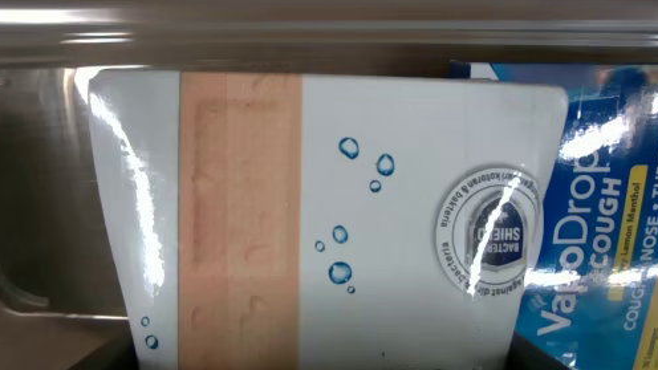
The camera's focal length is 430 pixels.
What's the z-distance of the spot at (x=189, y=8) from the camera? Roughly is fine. 157 mm
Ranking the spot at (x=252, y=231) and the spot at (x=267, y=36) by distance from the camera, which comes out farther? the spot at (x=267, y=36)
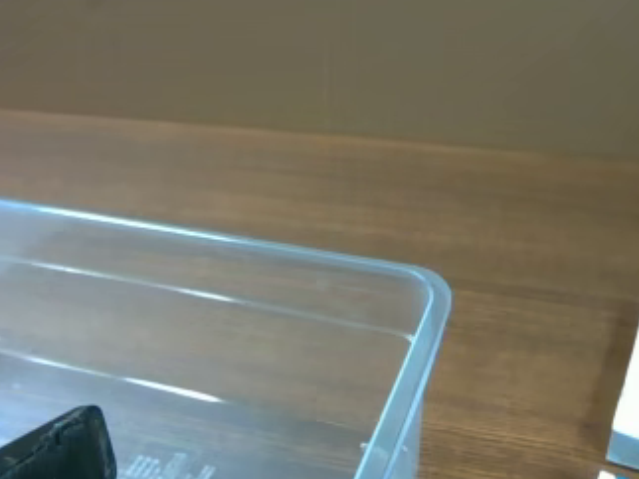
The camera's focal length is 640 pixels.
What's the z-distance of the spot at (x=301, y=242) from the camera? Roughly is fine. 480 mm
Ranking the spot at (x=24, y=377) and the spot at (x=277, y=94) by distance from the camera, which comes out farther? the spot at (x=277, y=94)
